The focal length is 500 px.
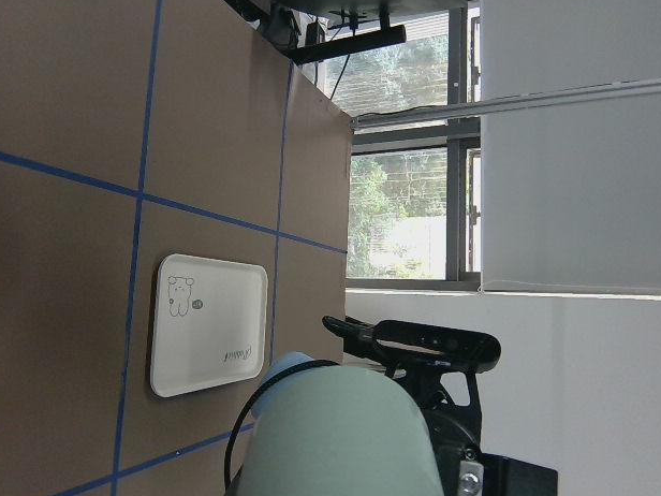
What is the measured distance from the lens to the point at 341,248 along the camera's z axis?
142.6 centimetres

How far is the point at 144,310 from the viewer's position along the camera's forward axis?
2.440 feet

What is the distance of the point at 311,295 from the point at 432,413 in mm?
923

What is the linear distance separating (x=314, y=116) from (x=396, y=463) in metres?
1.145

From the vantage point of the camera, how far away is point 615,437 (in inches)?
74.92

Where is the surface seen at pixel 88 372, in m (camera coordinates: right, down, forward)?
(-0.318, 0.163, 0.654)

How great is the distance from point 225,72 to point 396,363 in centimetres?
71.9

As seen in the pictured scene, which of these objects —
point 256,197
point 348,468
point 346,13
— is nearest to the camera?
point 348,468

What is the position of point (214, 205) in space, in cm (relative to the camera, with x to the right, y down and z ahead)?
(-20.9, -7.6, 89.6)

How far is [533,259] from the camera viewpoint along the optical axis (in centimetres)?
225.0

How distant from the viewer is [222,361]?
913mm

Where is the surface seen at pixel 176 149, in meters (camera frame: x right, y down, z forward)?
(-0.249, -0.159, 0.806)

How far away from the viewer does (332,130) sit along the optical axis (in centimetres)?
135.9

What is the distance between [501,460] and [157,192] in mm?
655

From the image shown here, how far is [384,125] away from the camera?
1.456 m

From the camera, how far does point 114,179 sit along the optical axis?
694 mm

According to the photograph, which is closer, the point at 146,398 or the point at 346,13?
the point at 146,398

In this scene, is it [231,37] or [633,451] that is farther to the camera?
[633,451]

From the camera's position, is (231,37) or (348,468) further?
(231,37)

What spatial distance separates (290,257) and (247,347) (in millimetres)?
251

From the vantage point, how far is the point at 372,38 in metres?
1.206

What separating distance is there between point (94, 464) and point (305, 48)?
3.364 feet

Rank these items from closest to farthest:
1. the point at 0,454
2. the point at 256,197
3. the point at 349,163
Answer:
the point at 0,454, the point at 256,197, the point at 349,163
